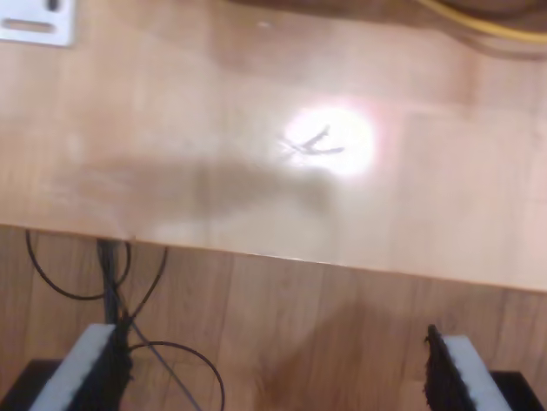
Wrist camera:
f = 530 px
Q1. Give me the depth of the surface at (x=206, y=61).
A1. I'd say 30.8 centimeters.

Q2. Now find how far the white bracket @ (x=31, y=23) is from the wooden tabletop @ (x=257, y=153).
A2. approx 14.5 centimeters

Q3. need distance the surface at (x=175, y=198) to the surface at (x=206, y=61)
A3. Close to 8.3 centimeters.

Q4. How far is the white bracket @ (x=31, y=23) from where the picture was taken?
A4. Depth: 29.9 centimeters.

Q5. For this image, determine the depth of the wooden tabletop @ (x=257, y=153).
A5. Roughly 31.8 centimeters from the viewpoint.

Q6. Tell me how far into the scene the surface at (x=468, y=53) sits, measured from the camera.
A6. Close to 31.6 centimeters.

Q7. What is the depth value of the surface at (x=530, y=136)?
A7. The surface at (x=530, y=136) sits about 32.4 centimeters away.

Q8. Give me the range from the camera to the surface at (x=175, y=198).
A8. Close to 31.8 centimeters.

